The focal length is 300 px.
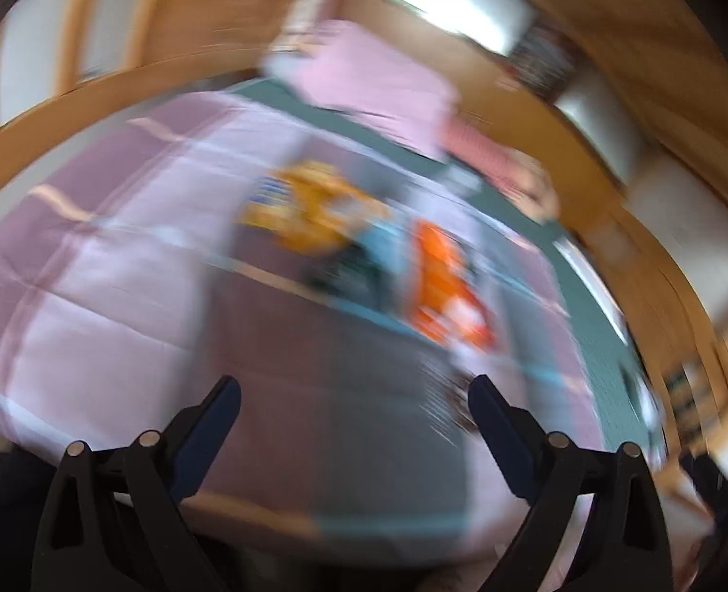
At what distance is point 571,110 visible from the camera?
103.5cm

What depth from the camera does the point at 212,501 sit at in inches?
5.45

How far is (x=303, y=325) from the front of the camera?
0.846 ft

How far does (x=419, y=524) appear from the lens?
19.0 centimetres

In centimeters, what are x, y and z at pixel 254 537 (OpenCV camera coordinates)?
(-7.0, 16.0, 13.7)

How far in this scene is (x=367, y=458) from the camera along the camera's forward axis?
21.0 cm

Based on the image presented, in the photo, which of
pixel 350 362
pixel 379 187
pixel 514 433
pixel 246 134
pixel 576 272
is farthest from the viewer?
pixel 576 272

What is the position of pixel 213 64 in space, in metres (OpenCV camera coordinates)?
(-0.328, -0.515, 0.443)

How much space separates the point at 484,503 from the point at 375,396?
165 mm

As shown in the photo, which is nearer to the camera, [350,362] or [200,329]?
[200,329]

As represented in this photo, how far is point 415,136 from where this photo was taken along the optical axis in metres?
0.735

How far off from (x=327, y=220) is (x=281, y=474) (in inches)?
8.11

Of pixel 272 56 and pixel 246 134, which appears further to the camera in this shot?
pixel 272 56

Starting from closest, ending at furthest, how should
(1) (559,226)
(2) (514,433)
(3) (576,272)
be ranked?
(2) (514,433) → (3) (576,272) → (1) (559,226)

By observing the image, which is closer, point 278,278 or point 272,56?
point 278,278

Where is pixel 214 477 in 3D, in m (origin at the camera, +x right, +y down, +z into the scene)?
(-0.097, 0.119, 0.149)

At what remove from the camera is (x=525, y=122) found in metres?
1.118

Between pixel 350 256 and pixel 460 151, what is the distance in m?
0.903

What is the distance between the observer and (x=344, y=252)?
0.281m

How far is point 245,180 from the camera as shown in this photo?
0.338 metres

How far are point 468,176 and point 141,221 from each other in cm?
94.4

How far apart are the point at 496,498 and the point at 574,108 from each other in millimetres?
1726

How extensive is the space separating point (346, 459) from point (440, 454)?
9.5 cm
